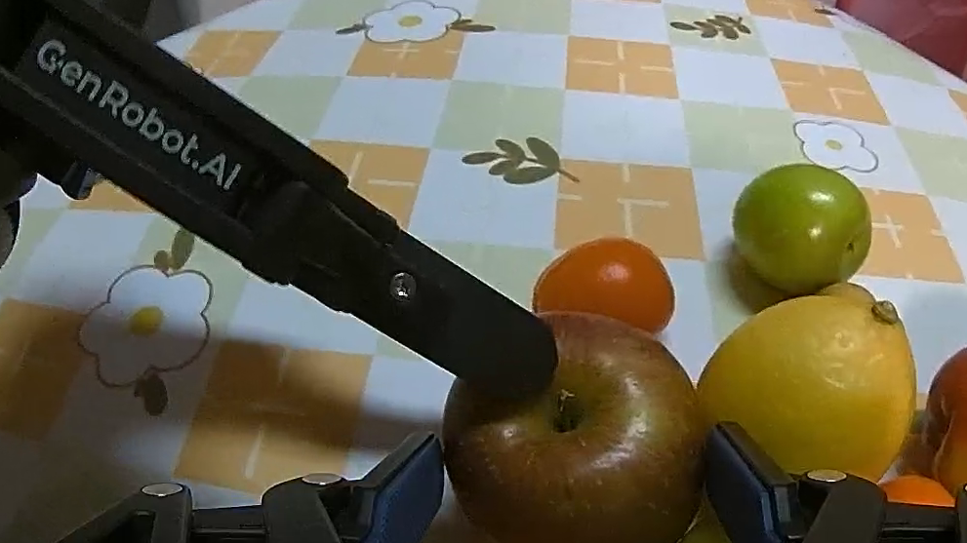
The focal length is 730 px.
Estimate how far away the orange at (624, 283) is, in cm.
22.0
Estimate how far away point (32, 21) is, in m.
0.071
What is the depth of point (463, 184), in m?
0.288
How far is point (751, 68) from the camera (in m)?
0.366
